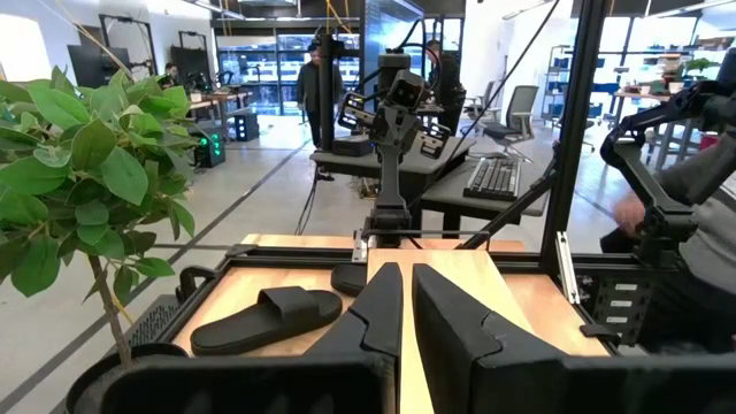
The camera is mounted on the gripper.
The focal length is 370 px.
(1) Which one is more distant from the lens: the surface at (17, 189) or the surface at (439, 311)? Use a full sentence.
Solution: Of the surface at (17, 189) and the surface at (439, 311), the one sitting further away is the surface at (17, 189).
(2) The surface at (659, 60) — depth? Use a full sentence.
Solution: The surface at (659, 60) has a depth from the camera of 459.0 cm.
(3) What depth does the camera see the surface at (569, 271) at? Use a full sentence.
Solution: The surface at (569, 271) sits 76.4 cm from the camera.
